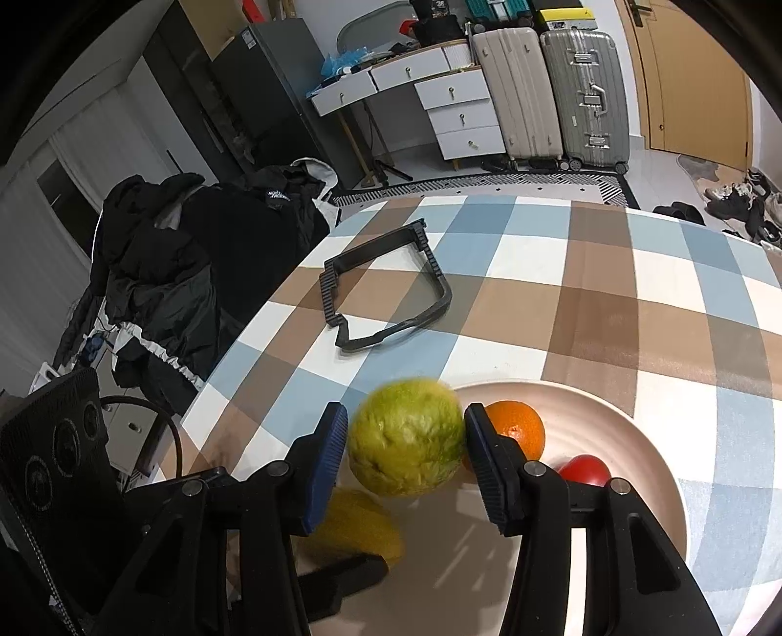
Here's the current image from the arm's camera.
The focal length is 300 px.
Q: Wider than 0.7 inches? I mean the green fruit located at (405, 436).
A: yes
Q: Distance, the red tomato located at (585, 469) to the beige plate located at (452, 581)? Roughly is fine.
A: 3 inches
